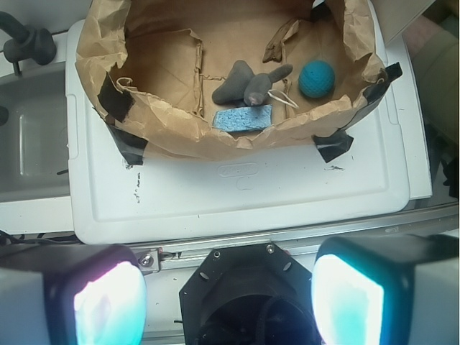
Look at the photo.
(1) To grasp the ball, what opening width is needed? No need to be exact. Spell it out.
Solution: Four centimetres
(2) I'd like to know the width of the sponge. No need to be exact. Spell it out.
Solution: Three centimetres
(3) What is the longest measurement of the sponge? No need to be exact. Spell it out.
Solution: Seven centimetres
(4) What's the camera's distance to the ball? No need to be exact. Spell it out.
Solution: Twenty-six centimetres
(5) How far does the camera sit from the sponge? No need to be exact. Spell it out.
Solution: Twenty-seven centimetres
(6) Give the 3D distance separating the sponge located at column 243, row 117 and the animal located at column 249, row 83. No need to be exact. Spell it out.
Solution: Four centimetres
